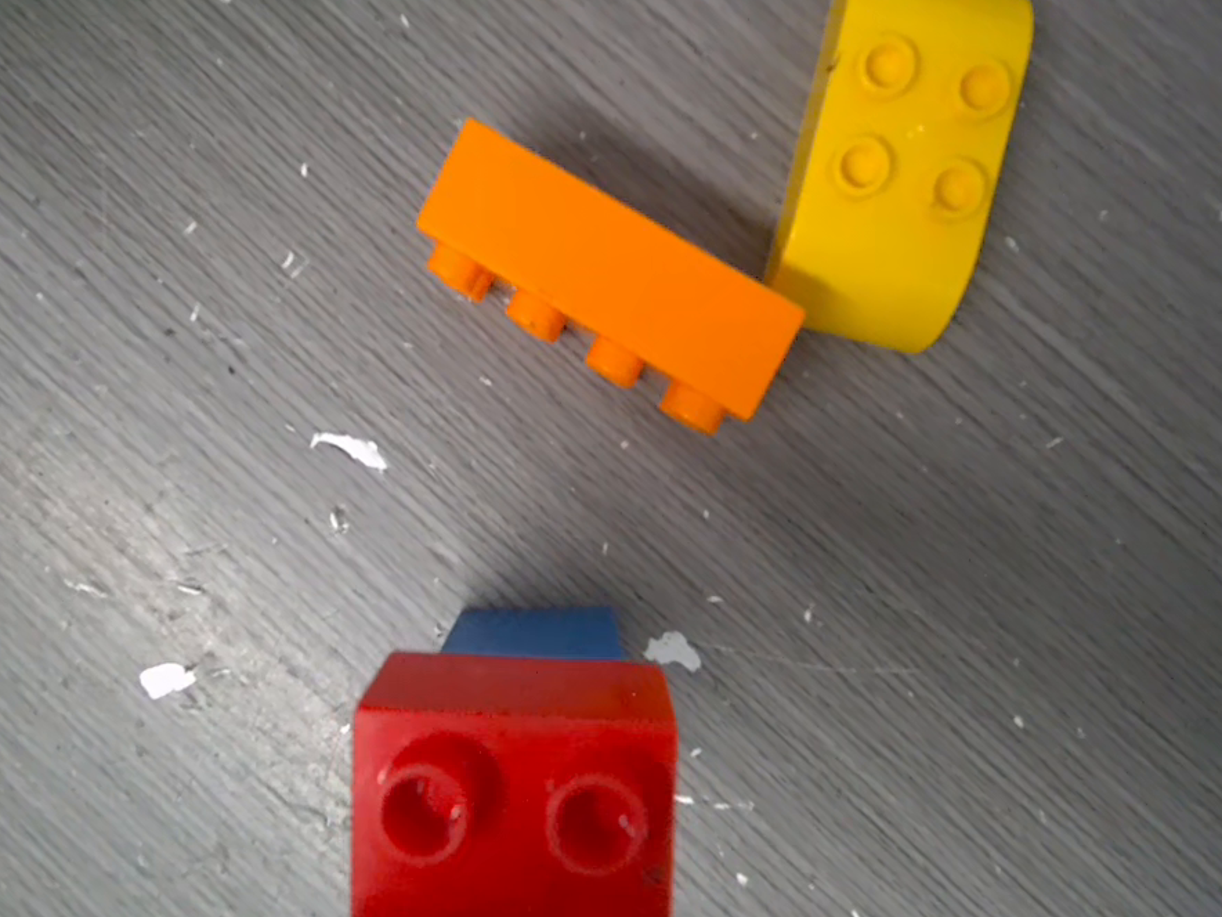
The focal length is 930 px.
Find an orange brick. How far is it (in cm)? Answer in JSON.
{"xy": [597, 271], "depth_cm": 15.0}
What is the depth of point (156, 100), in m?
0.186
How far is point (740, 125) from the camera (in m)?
0.177
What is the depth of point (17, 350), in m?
0.191
